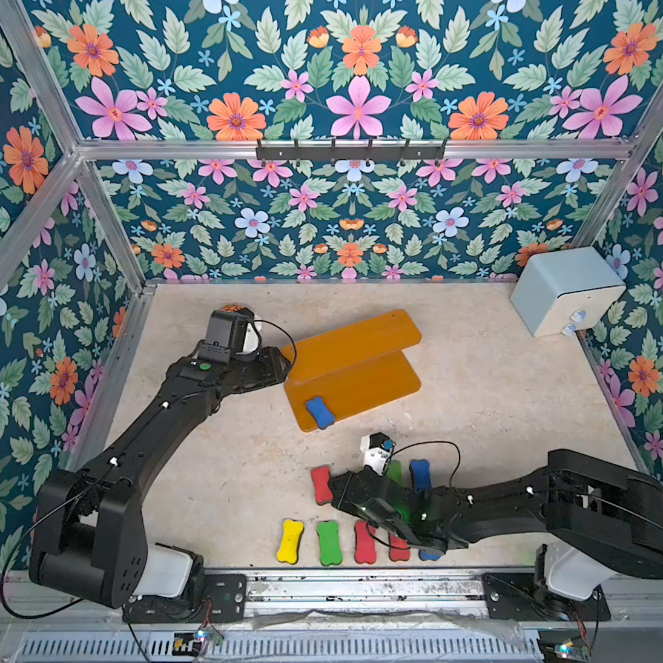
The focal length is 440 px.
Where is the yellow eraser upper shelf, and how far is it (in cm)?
(292, 531), 81.2 cm
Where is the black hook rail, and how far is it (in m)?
(296, 152), 0.936 m
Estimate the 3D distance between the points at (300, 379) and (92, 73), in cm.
71.0
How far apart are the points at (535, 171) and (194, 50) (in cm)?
76.3
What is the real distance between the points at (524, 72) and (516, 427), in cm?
71.5
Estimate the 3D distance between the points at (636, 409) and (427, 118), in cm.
78.4
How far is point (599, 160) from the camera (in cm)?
98.6
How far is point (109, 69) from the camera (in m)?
0.841
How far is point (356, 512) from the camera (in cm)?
75.1
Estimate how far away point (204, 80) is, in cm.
85.8
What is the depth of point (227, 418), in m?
0.976
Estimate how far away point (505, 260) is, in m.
1.221
